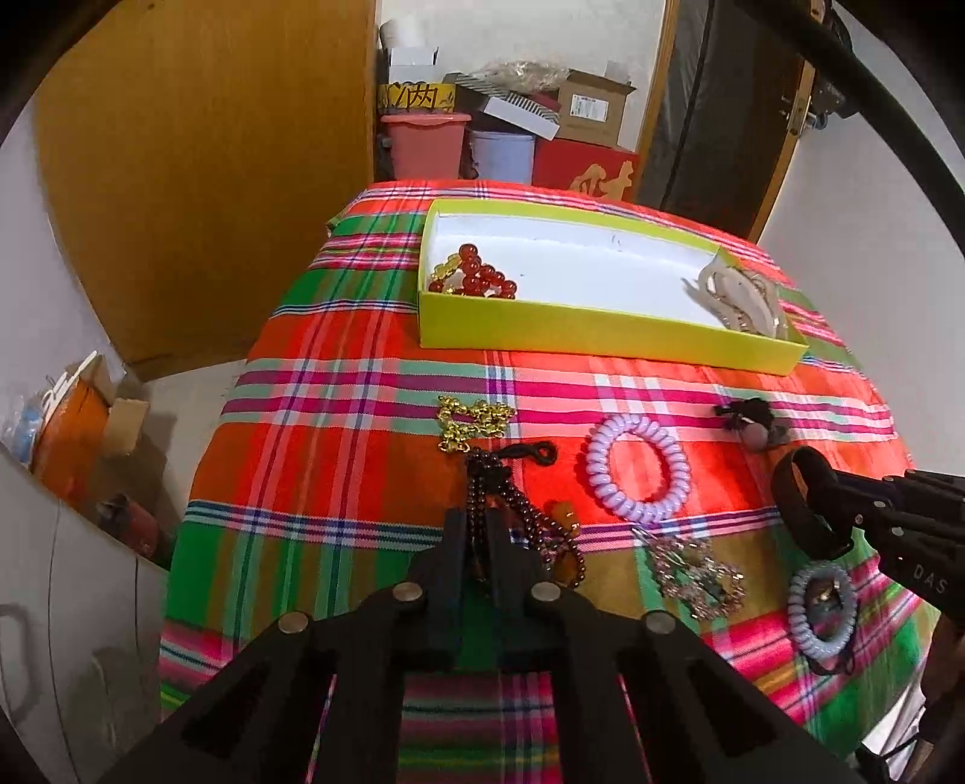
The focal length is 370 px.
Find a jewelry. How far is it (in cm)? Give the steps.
Pixel: (490, 417)
Opposite edges: (439, 423), (504, 430)
Size in the image = sqrt((504 - 439)^2 + (430 - 423)^2) = 65 px
Physical size ≈ 2.9 cm
Depth = focal length * physical size / size in the image = 370 * 2.9 / 65 = 16.5 cm
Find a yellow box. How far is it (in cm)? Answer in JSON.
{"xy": [450, 322], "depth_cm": 17.7}
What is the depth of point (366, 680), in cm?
4.8
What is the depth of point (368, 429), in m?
0.158
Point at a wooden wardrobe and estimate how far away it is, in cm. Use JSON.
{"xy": [226, 167], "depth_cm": 45.5}
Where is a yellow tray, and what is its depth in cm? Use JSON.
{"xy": [604, 278], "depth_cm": 25.5}
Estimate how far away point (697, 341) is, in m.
0.190
